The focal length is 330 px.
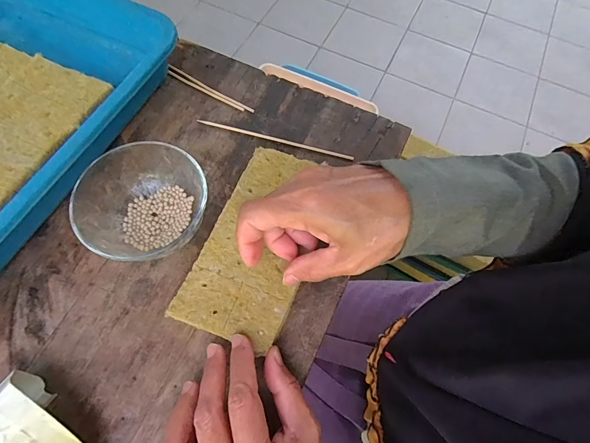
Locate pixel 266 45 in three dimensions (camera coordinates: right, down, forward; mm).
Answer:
(-120, -753, 1418)

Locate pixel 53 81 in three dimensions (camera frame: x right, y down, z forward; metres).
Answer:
(-0.193, -0.112, 0.266)

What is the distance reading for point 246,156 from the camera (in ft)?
0.983

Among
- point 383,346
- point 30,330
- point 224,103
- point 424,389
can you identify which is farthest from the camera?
point 383,346

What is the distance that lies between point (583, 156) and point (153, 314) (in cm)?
34.5

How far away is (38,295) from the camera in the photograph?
0.246 meters

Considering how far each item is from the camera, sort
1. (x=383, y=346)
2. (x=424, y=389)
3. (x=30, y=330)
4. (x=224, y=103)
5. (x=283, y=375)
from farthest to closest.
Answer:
(x=383, y=346), (x=224, y=103), (x=424, y=389), (x=30, y=330), (x=283, y=375)

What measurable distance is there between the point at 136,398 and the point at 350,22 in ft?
5.274

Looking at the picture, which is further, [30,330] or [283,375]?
[30,330]

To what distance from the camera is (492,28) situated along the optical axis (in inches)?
57.20

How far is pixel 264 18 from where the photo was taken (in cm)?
140.7

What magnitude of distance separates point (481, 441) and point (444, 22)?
1669 millimetres

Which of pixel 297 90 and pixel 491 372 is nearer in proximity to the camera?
pixel 491 372

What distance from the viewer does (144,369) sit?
230mm

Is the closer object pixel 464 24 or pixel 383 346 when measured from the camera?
pixel 383 346

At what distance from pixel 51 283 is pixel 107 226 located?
0.196 ft

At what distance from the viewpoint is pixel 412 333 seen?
0.332 meters

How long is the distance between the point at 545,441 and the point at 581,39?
75.43 inches

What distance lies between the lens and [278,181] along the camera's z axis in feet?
0.872

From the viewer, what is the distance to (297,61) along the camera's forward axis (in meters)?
1.468

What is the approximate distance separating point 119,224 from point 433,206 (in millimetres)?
225

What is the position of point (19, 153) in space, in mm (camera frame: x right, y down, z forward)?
(-196, -48, 236)

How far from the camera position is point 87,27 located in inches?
13.19
